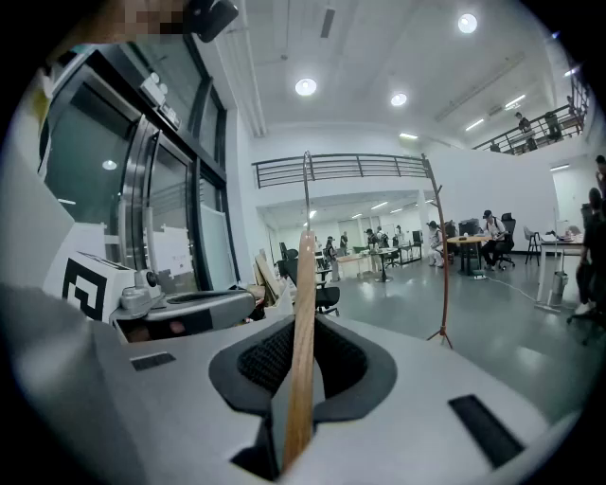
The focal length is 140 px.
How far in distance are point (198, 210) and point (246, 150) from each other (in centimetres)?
271.6

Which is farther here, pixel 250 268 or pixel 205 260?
pixel 250 268

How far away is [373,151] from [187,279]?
6.14 meters

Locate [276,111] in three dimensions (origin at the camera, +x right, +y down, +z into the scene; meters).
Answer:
(-0.898, -3.947, 3.327)

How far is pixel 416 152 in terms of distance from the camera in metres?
5.21

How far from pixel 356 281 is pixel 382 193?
3.04 metres

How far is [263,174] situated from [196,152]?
8.438 ft

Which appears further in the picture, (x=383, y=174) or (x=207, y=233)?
(x=383, y=174)

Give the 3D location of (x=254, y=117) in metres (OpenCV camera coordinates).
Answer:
(-1.473, -3.568, 3.163)

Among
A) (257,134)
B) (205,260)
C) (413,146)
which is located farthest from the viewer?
(413,146)

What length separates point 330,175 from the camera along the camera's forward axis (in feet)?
13.58

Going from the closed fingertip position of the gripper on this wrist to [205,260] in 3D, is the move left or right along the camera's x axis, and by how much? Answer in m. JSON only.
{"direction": "left", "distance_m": 1.236}

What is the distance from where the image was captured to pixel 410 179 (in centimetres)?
424.0

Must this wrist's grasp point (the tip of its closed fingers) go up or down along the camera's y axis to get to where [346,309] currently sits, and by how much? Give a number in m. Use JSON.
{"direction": "down", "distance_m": 1.236}

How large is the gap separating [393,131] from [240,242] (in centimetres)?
708.4

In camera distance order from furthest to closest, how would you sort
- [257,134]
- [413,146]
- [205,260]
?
[413,146] → [257,134] → [205,260]

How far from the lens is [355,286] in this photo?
3.72 m

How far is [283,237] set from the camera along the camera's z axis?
7.72 m

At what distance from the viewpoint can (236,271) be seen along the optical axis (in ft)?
8.20

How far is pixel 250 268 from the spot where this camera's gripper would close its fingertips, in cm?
266.5

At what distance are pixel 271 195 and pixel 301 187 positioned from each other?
888 mm

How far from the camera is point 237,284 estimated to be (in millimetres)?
2463

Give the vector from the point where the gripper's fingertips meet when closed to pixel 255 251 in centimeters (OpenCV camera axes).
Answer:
(-111.0, 12.7, 292.9)

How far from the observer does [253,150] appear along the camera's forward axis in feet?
12.89

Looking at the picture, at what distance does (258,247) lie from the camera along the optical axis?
3.48m

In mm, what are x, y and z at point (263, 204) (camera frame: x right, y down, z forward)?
(-1175, -1088, 3804)
